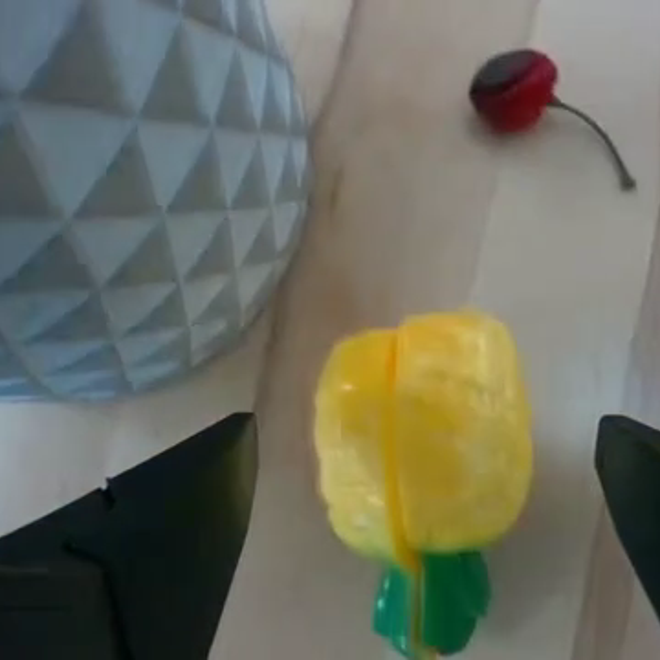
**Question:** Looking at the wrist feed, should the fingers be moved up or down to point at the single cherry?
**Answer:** Should be up.

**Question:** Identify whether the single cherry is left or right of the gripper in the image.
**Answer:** Right, judging by the image.

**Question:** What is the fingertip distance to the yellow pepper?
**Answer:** The gap is 0.7 cm.

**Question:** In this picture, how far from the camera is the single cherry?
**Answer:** Roughly 15.5 cm.

